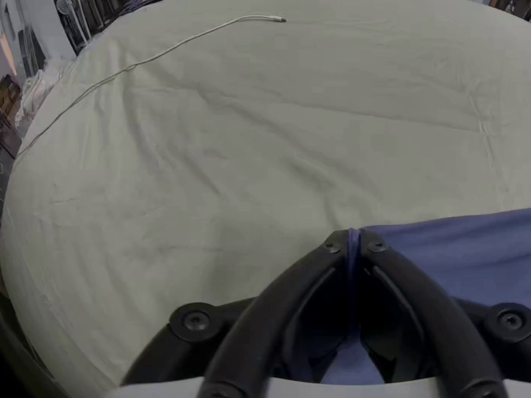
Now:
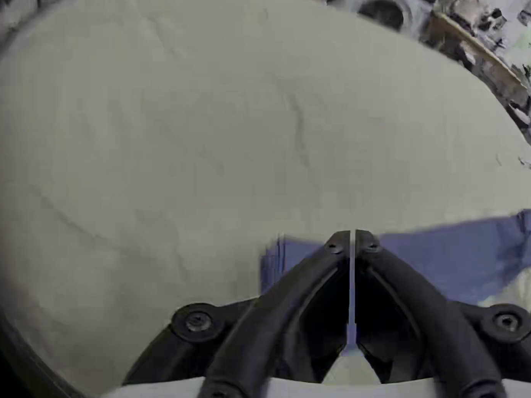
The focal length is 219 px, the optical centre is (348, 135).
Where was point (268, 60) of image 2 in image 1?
[279, 125]
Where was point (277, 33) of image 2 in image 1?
[297, 58]
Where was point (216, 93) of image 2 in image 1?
[195, 231]
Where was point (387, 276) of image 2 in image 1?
on the gripper
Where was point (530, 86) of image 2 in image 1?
out of view
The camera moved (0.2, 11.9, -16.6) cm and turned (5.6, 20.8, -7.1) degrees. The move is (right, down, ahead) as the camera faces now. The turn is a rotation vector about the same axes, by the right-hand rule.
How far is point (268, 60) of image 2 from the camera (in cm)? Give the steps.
Match in image 1: (279, 125)
Lens distortion: too large to triangulate
Depth by eye ≈ 32.8 cm
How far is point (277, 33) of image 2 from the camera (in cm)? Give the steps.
Match in image 1: (297, 58)
Lens distortion: too large to triangulate
Depth by eye ≈ 39.3 cm
